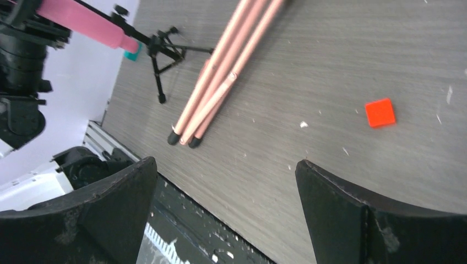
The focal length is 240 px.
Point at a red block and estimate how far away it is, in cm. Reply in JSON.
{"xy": [380, 112], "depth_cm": 25.4}
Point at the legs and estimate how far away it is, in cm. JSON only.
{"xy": [216, 82], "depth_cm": 37.3}
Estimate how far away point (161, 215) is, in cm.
48.2
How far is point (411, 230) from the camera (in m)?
0.056
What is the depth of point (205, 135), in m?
0.442
